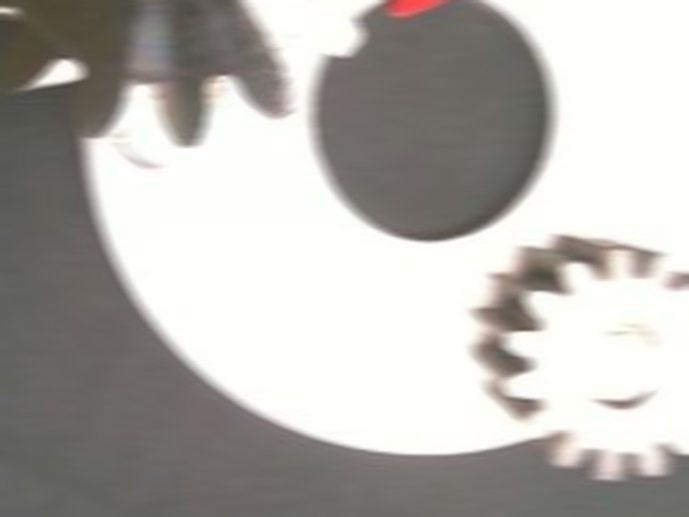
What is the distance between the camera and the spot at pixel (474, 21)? Depth: 20.2 centimetres.
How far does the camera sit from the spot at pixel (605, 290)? 17.8 centimetres.
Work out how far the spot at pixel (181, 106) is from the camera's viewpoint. Depth: 8.5 centimetres.
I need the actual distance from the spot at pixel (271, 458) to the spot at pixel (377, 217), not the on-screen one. Close to 5.6 centimetres.
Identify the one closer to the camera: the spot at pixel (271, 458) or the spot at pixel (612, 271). The spot at pixel (612, 271) is in front.
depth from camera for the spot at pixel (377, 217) I'd estimate 20.2 centimetres.
